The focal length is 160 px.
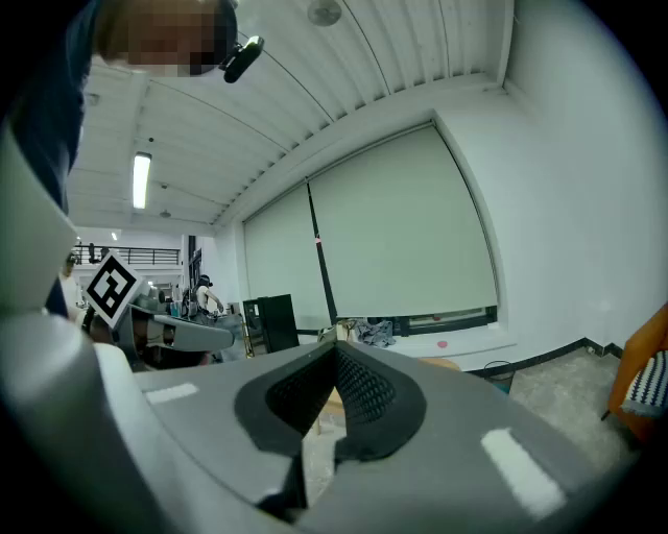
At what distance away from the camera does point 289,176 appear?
1.94m

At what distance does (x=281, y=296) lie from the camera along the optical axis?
158.5 cm

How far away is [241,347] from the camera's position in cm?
209.0

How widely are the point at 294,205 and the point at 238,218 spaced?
1423 millimetres

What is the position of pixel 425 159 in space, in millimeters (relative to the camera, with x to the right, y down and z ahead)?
(887, -1026, 1265)

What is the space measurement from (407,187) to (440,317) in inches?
58.57

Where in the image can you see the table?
(438, 364)

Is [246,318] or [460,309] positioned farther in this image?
[246,318]

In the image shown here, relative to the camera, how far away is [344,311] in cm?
181.4

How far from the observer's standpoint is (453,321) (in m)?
1.36

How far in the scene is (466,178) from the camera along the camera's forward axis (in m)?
1.07

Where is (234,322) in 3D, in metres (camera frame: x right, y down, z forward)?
(-1.647, 0.982, 2.197)

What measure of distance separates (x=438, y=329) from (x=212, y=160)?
10.919ft

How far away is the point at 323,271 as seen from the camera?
1922 mm

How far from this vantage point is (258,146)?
1.59 metres

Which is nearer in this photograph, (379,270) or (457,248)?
(457,248)

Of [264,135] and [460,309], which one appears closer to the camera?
[460,309]

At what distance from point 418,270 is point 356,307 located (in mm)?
780
